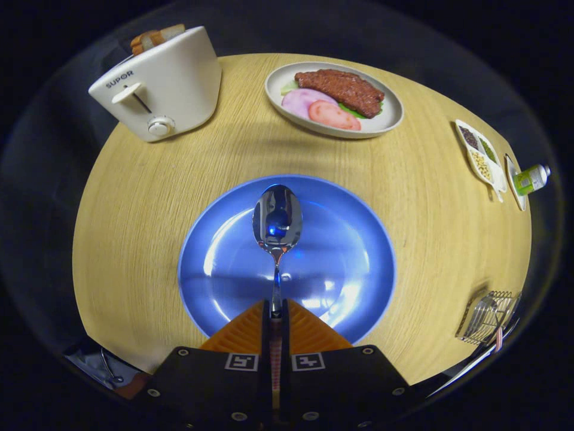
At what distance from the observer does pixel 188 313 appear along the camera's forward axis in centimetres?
15.0

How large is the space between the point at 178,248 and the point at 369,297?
0.219m

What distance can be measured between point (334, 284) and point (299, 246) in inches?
2.31

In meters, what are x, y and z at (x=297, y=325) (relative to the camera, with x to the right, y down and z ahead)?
(0.007, 0.076, 0.101)

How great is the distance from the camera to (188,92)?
0.524 ft

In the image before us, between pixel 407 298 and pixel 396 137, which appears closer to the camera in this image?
pixel 407 298

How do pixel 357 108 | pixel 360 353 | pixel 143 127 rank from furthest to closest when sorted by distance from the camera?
pixel 357 108
pixel 143 127
pixel 360 353

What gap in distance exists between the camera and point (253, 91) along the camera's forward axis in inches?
10.06

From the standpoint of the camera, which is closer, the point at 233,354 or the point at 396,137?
the point at 233,354

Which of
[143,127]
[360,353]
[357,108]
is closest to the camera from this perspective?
[360,353]

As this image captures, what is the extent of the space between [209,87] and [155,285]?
0.997 feet

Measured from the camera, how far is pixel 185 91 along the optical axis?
6.13 inches

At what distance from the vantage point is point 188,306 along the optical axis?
0.505 ft

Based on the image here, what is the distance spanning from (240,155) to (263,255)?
5.55 inches

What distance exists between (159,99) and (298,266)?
0.264 meters

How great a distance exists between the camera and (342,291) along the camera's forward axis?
18.3 cm

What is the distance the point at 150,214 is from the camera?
0.685 feet

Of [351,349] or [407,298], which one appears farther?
[407,298]

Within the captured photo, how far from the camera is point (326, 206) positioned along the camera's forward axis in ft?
0.652

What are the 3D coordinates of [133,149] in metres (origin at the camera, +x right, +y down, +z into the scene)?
(-0.248, -0.127, 0.229)

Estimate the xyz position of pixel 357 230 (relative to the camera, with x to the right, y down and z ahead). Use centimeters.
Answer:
(7.3, 1.8, 19.4)

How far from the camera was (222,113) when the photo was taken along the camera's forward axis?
0.802ft

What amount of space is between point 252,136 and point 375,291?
0.254m
